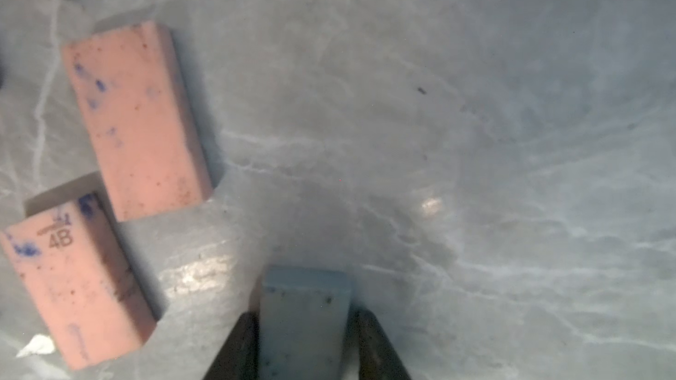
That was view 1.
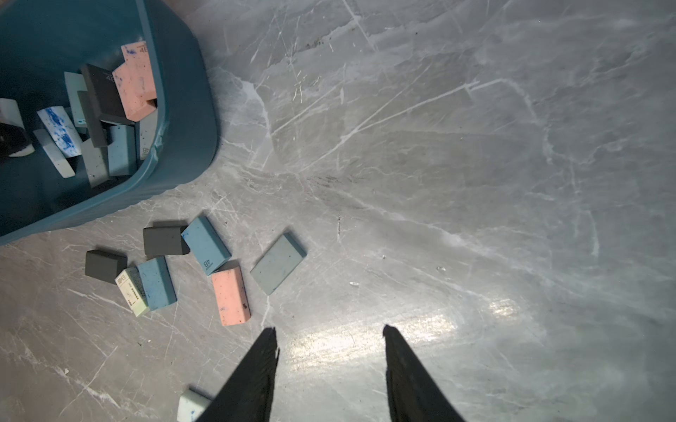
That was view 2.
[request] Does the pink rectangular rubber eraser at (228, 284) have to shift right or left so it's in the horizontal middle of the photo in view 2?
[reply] Right.
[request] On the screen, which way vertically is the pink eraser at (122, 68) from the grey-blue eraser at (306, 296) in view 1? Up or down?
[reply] Up.
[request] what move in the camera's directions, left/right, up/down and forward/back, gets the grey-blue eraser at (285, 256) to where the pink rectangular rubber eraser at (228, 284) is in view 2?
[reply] 51 millimeters left, 26 millimeters down, 14 millimeters forward.
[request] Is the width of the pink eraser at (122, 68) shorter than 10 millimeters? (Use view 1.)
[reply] No.
